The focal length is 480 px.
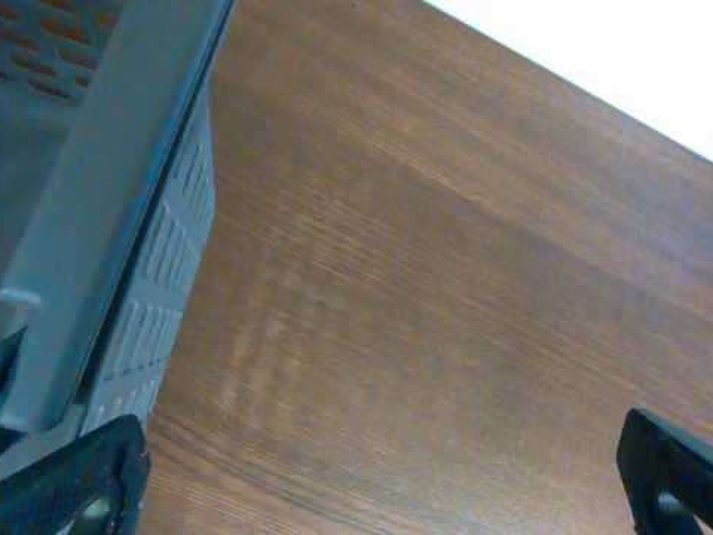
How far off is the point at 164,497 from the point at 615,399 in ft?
1.171

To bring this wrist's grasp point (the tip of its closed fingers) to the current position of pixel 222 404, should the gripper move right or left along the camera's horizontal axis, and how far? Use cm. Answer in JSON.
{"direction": "left", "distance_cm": 10.1}

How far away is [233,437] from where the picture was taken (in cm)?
34.8

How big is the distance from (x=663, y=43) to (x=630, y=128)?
0.088 metres

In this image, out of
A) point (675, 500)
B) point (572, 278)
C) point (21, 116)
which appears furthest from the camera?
point (572, 278)

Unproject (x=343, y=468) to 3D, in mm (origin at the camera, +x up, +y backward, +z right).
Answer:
(-148, -355, -9)

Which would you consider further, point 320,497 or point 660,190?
point 660,190

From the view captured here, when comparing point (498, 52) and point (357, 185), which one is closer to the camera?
point (357, 185)

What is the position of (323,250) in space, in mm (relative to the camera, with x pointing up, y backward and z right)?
(13, -378, -25)

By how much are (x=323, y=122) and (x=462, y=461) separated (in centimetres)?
29.0

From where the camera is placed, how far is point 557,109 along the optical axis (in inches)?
16.73

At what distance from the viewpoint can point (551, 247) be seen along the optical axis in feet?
1.324

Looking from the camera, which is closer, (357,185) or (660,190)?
(357,185)

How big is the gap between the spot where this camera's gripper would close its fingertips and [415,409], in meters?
0.286

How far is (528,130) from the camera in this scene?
1.370 ft

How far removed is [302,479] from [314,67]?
322 mm

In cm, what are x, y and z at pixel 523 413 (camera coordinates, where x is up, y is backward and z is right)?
(-11.8, -37.9, 13.4)

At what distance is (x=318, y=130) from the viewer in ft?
1.287

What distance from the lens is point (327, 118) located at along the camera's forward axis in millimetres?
395

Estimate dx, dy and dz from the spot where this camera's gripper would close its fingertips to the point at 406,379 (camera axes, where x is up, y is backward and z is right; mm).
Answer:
(-53, -276, 34)

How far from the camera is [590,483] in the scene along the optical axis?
37.7cm

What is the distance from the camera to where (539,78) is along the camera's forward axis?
1.402 ft

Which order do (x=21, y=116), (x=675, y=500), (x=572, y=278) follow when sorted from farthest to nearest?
(x=572, y=278) → (x=21, y=116) → (x=675, y=500)

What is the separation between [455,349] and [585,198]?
0.182 m

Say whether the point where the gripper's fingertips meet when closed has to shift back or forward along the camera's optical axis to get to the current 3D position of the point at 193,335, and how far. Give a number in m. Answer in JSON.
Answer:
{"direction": "forward", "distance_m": 0.261}

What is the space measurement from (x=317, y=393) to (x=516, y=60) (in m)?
0.336

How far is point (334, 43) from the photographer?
0.406 meters
